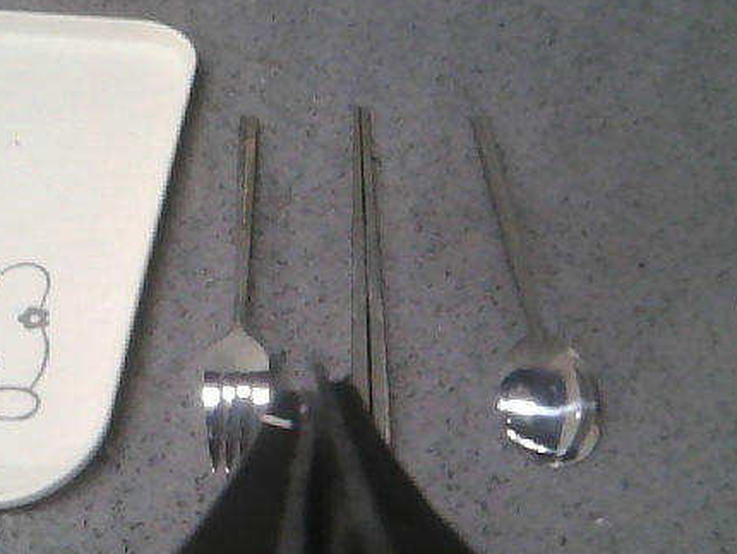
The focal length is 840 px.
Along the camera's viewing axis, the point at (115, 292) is 335 mm out.
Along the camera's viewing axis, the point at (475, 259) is 364 mm out.
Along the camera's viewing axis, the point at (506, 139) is 412 mm out.
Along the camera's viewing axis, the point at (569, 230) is 378 mm out.
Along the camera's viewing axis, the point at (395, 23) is 465 mm out.
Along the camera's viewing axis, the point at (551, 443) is 314 mm out.
